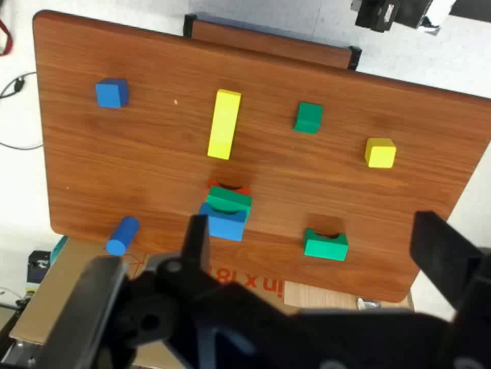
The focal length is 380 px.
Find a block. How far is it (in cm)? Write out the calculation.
Location: (226, 104)
Edge pixels: (217, 157), (229, 91)
Apparent size = sqrt((229 - 217)**2 + (157 - 91)**2) = 67 px
True size ~ 9.0 cm
Distance from the camera = focal length * true size / apparent size = 380 * 9.0 / 67 = 51.0 cm
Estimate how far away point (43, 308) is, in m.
0.539
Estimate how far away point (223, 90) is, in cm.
46.9
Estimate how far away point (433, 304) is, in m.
1.656
